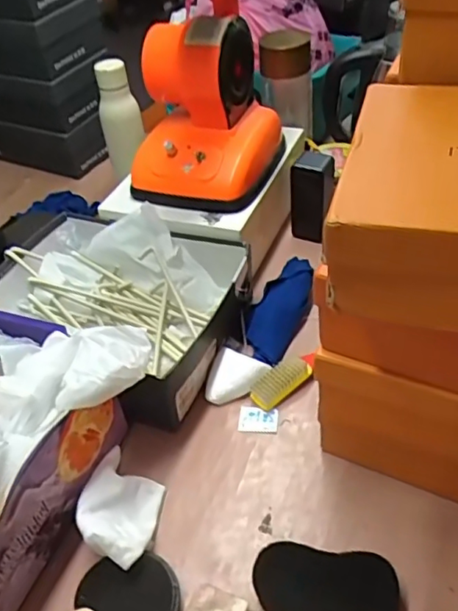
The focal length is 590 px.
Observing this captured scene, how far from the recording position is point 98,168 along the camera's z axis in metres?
1.08

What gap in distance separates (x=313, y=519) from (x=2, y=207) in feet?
2.69

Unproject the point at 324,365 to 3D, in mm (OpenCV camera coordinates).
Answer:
(86, 54, 525)

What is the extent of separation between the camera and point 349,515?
0.59 m

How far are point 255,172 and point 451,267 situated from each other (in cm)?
48.5

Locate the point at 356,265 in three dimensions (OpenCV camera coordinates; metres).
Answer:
(0.082, -0.026, 0.376)

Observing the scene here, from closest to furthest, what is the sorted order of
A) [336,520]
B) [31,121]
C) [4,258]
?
1. [336,520]
2. [4,258]
3. [31,121]

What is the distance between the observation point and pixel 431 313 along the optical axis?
382 millimetres

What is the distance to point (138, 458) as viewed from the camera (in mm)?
658

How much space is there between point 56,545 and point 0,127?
83.1 centimetres

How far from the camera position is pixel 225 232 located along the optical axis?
783mm

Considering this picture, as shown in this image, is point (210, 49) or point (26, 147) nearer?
point (210, 49)

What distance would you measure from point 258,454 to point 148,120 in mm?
810

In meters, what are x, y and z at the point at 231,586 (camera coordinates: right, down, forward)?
(0.002, 0.267, 0.550)

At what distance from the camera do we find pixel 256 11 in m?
1.05

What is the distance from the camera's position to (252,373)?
704mm

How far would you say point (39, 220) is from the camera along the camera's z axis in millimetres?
936

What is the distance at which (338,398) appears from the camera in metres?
0.54

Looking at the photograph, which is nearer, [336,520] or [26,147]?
[336,520]

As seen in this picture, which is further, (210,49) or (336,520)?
(210,49)

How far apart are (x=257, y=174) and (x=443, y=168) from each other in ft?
1.38

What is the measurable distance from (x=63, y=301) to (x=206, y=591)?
16.28 inches

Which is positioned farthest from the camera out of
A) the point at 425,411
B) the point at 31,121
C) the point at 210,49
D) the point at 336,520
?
the point at 31,121
